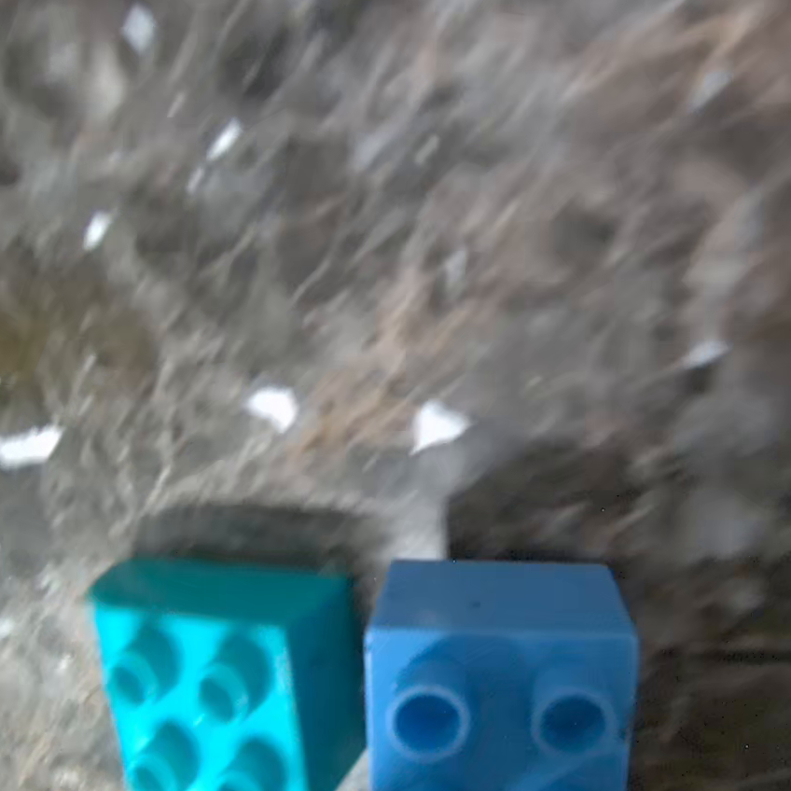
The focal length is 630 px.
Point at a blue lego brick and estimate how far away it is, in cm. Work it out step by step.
Pixel: (498, 648)
Opposite edges: (371, 786), (625, 786)
Size in the image = 625 - 371 = 254 px
True size: about 3.1 cm
Depth = focal length * true size / size in the image = 630 * 3.1 / 254 = 7.7 cm
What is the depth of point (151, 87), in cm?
9.5
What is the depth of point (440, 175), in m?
0.085
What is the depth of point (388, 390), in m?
0.095
